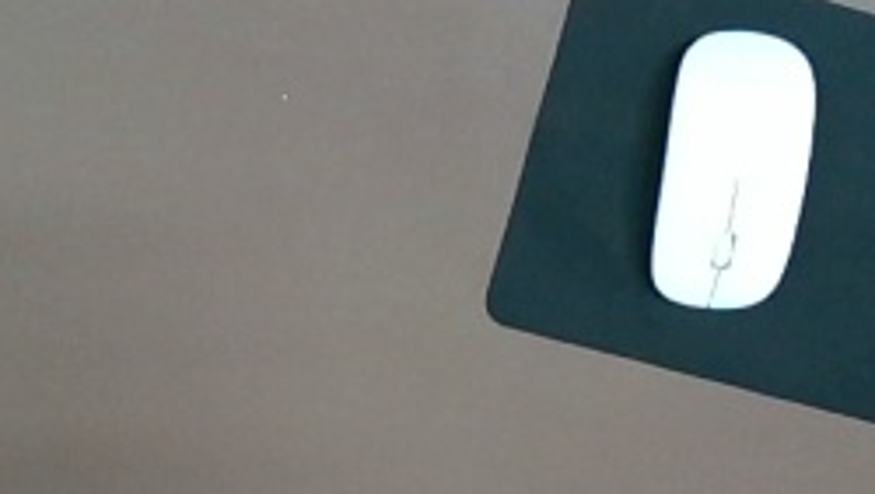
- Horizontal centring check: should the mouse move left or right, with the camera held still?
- left
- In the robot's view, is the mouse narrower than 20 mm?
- nope
